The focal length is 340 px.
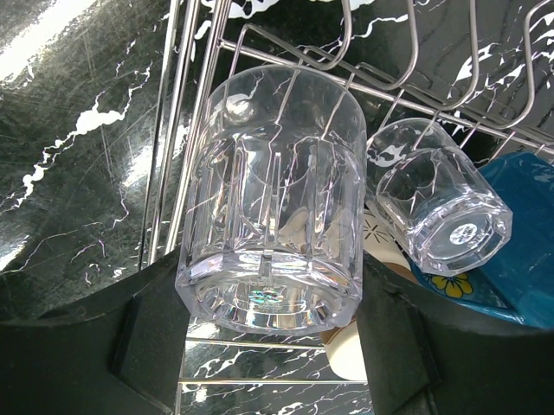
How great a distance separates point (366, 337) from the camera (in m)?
0.116

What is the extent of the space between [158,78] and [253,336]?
0.854 ft

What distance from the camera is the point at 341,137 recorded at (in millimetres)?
128

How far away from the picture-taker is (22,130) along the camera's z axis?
190mm

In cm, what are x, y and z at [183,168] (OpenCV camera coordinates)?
(-6.1, -2.8, 21.8)

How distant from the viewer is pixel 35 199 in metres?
0.216

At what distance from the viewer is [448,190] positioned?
154 mm

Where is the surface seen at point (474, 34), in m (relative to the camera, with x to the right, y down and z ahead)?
(0.116, -0.104, 0.197)

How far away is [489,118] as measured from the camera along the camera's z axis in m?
0.238

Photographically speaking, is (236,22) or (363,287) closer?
(363,287)

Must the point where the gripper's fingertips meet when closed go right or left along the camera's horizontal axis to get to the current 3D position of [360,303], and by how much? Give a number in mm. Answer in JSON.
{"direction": "right", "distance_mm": 32}

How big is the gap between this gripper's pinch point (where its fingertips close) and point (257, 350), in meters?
0.250

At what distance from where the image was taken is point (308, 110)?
127mm

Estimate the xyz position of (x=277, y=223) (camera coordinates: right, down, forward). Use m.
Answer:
(0.000, 0.004, 0.112)

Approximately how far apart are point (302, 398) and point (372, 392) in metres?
0.389

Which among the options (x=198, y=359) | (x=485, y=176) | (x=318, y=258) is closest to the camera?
(x=318, y=258)

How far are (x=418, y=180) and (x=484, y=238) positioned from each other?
4.1 centimetres

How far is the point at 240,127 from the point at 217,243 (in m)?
0.045

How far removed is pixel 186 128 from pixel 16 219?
0.132 meters

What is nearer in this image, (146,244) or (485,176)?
(485,176)

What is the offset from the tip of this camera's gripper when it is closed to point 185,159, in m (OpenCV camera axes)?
(-0.057, -0.052, 0.065)

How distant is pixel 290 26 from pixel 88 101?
119 mm

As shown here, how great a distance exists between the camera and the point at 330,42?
19.0cm

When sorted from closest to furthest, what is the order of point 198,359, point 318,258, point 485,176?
1. point 318,258
2. point 485,176
3. point 198,359

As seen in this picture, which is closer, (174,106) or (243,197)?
(243,197)

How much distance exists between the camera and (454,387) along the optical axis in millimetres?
62

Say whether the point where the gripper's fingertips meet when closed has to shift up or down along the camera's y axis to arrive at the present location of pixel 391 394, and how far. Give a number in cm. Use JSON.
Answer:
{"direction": "down", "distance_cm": 3.1}
